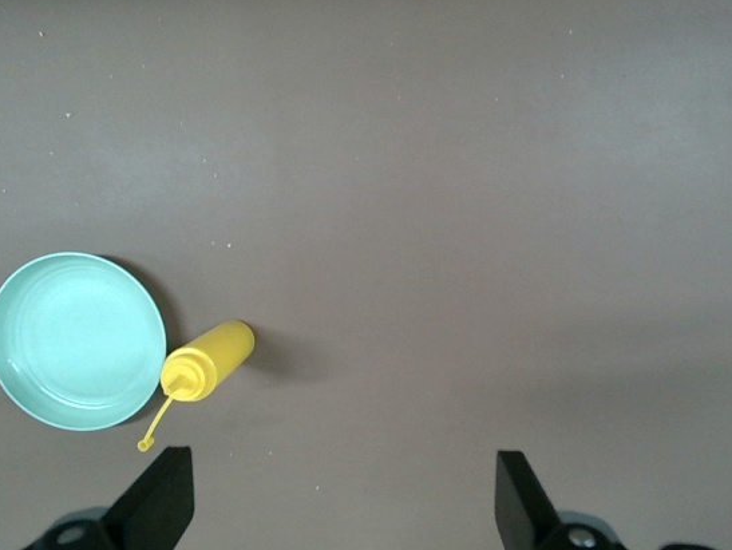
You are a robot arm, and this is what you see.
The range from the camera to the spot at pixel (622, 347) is 55.4 cm.
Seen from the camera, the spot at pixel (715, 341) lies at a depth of 54.7 cm.
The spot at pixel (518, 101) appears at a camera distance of 53.7 cm.
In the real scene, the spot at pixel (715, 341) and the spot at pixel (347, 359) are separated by 40.2 cm, point to point.
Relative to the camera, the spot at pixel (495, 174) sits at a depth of 54.6 cm.
